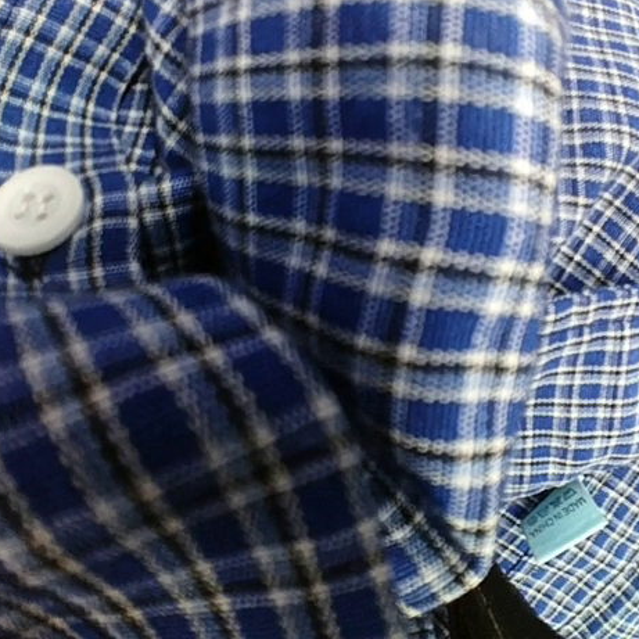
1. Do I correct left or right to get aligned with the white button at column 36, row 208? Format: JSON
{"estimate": "left"}
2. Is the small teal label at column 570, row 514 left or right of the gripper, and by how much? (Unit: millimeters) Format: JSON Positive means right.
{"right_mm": 49}
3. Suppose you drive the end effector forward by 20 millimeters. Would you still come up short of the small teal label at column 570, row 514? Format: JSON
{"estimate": false}
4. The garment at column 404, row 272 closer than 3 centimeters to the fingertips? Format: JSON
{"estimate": false}
